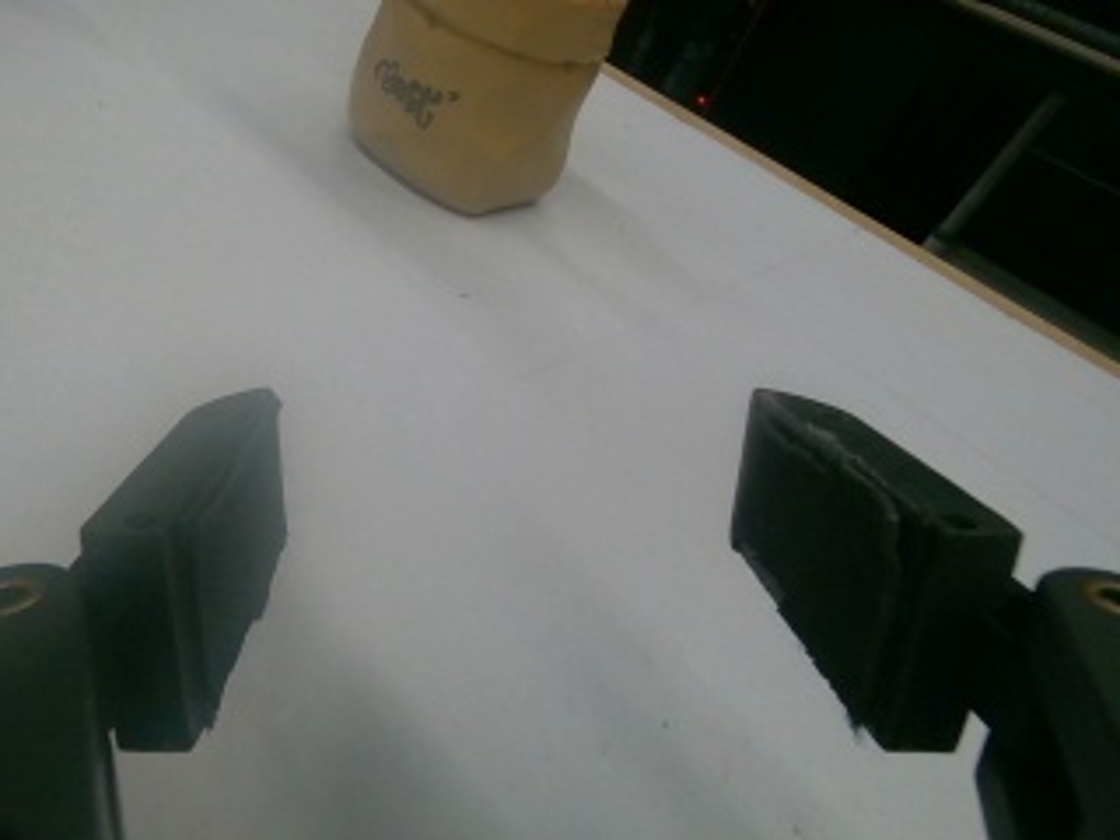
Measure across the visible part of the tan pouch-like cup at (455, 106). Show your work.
Physical span ≈ 8.2 cm
Endpoints: (351, 106), (579, 106)
Span in the image = 579 - 351 = 228 px
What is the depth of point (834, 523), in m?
0.079
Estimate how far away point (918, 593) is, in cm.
6.8
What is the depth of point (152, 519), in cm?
6.9
